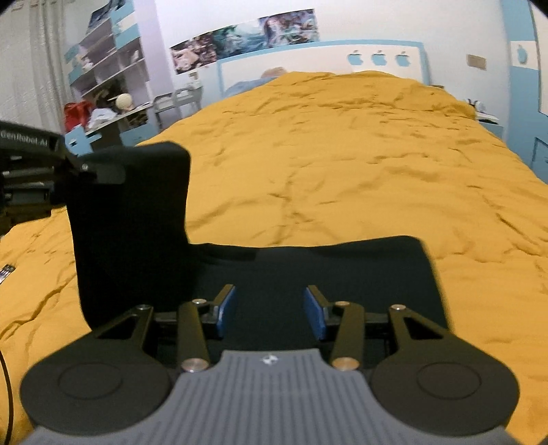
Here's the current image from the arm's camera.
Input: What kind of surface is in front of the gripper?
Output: A broad mustard-yellow surface
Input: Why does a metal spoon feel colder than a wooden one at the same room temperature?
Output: Metal conducts heat away from your hand faster than wood does.
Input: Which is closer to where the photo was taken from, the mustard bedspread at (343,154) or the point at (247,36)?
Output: The mustard bedspread
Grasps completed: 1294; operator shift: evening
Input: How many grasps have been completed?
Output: 1294 grasps
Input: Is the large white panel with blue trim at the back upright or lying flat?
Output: The panel is standing upright.
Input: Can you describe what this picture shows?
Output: A black robotic gripper is seen over a wide mustard-yellow surface, with a white panel with blue trim and flowery patterns on a pale wall behind it.
